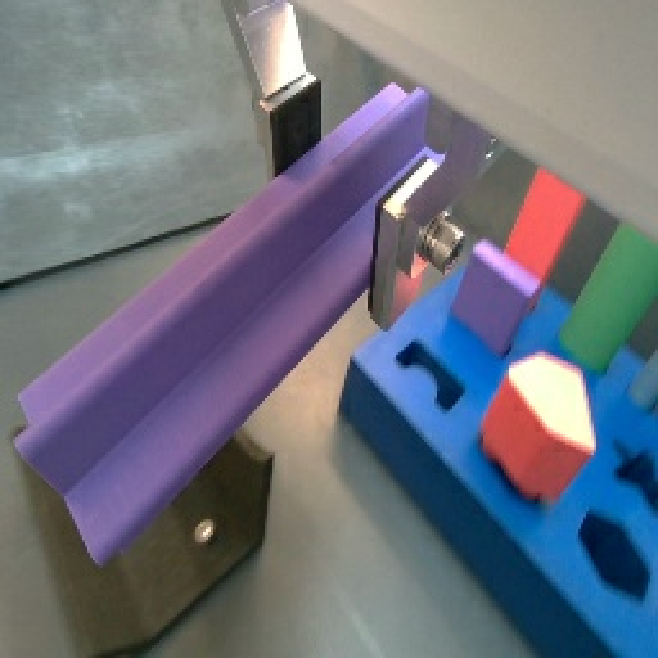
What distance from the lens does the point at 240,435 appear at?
0.770 feet

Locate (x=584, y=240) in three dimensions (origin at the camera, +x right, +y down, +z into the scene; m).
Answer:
(0.305, -0.077, 0.460)

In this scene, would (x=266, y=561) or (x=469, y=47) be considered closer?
(x=469, y=47)

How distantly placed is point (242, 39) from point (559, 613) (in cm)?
27.4

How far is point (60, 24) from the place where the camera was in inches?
15.13

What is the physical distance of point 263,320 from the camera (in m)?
0.132

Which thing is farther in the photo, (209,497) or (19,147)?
(19,147)

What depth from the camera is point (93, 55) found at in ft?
1.307

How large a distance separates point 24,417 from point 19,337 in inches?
2.62

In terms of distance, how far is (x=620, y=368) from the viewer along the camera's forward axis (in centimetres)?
35.4

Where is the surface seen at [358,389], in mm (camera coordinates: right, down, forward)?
(29, 35, 311)

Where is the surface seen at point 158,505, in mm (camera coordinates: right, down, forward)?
(-45, 37, 110)

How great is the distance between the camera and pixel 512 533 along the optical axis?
0.242m

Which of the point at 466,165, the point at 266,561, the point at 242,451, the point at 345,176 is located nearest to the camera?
the point at 466,165

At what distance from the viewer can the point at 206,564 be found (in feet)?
0.797

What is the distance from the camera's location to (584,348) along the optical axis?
342 mm

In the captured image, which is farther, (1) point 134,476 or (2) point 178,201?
(2) point 178,201

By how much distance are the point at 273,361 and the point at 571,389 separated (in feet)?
0.694

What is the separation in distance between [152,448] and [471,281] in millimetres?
286

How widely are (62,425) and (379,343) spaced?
0.245 metres

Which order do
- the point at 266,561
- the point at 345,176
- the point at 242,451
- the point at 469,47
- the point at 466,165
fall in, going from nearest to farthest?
the point at 469,47 < the point at 466,165 < the point at 345,176 < the point at 242,451 < the point at 266,561

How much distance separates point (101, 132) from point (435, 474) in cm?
39.1

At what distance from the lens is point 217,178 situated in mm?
462
